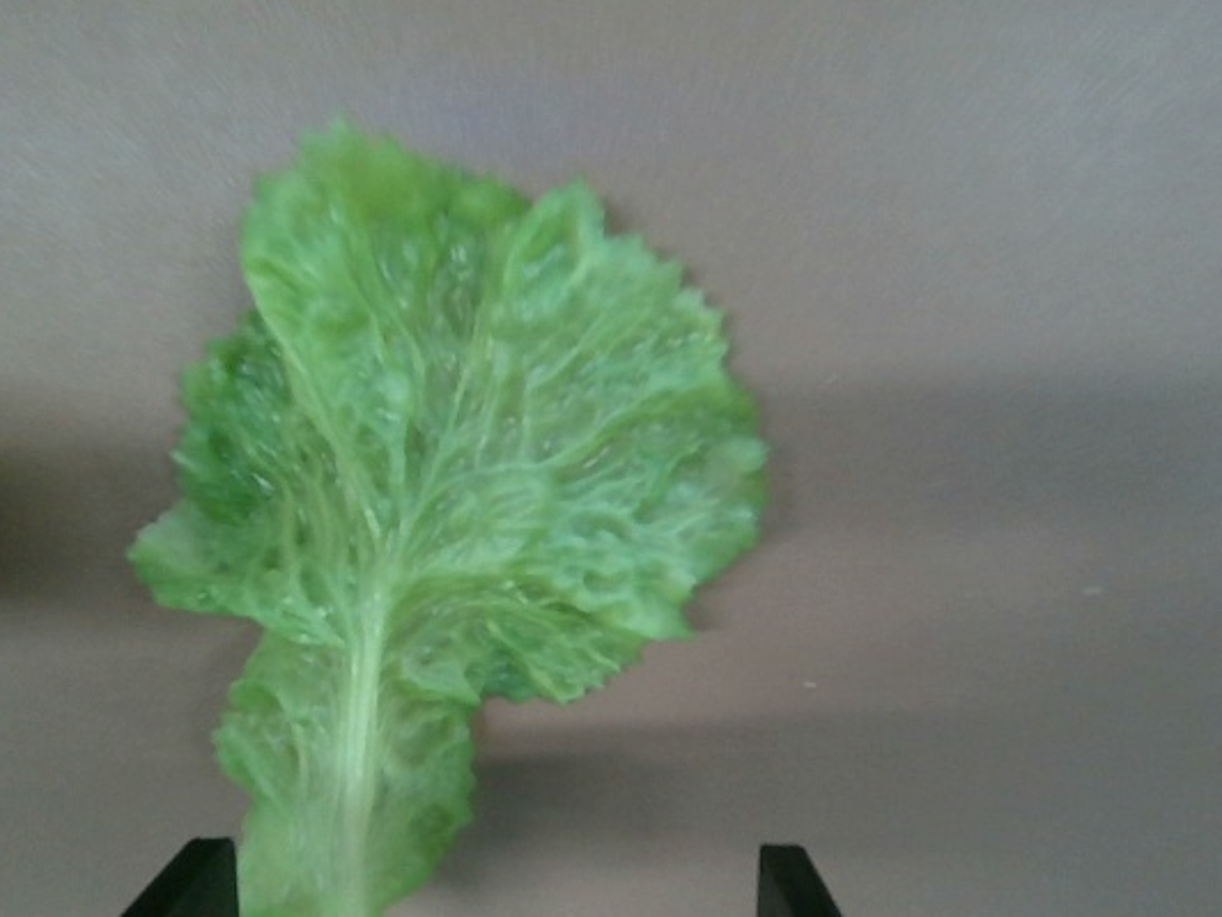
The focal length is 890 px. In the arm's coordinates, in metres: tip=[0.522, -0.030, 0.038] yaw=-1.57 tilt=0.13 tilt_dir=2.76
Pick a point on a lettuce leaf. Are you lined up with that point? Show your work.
Lettuce leaf: at (444, 525)
Where the gripper would land: (523, 758)
Error right in the image: about -0.013 m
Error up in the image: about 0.059 m
Image right, in the arm's axes = (cos(yaw), sin(yaw)) = (cos(-1.57), sin(-1.57)) = (0.001, -1.000)
Image up, in the arm's axes = (-sin(yaw), cos(yaw)) = (1.000, 0.001)
Move = error right * image right + error up * image up = -0.013 * (0.001, -1.000) + 0.059 * (1.000, 0.001) = (0.059, 0.013) m
New position = tip + move = (0.522, -0.030) + (0.059, 0.013) = (0.581, -0.017) m
Distance to move = sqrt(0.059^2 + 0.013^2) = 0.060 m
Lined up (within 0.02 m)? 0.060 >= 0.02, so no
